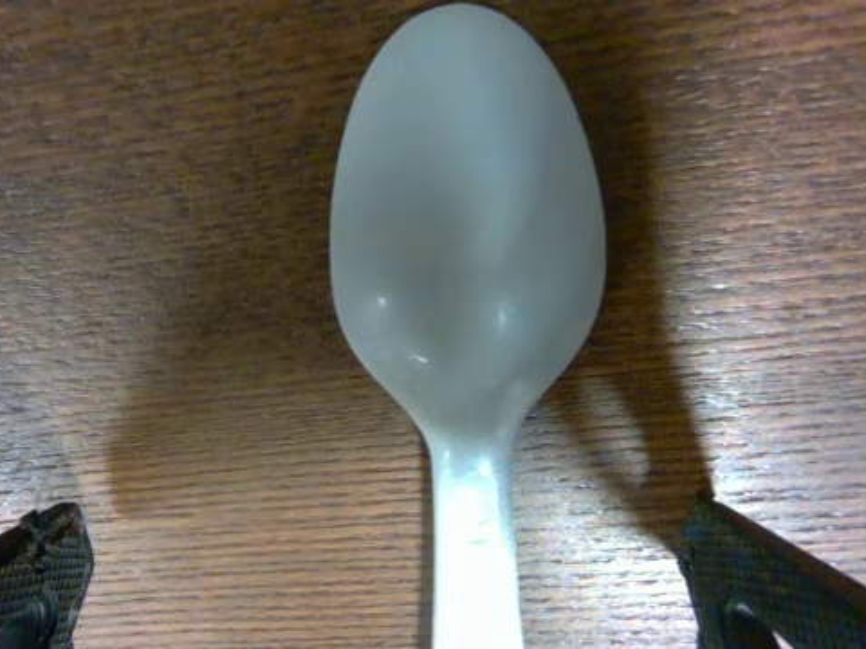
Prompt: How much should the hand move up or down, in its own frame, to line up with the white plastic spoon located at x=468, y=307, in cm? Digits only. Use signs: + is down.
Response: -4.4

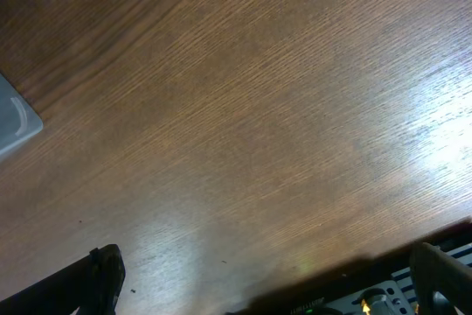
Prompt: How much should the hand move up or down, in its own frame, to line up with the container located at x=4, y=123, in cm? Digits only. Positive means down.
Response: -0.4

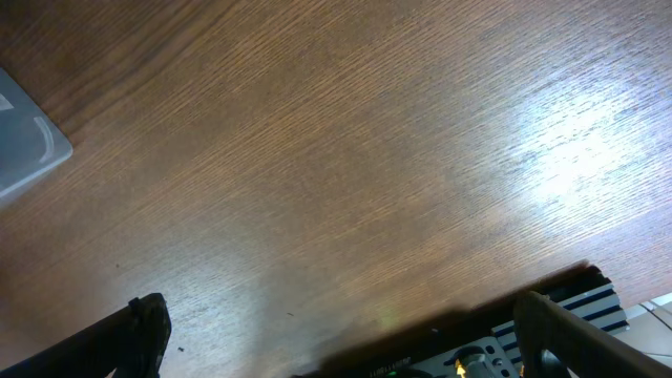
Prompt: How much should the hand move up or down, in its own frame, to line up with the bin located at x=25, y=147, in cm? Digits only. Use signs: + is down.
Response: -0.4

